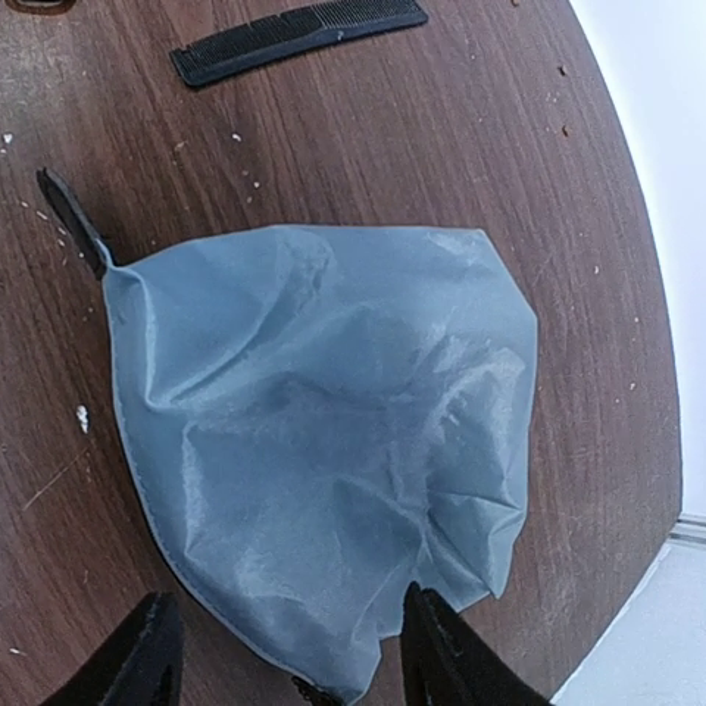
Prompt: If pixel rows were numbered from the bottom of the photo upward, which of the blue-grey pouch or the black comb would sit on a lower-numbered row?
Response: the blue-grey pouch

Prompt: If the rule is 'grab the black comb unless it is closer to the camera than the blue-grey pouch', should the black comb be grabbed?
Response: yes

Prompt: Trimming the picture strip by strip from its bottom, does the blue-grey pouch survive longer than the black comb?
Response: no

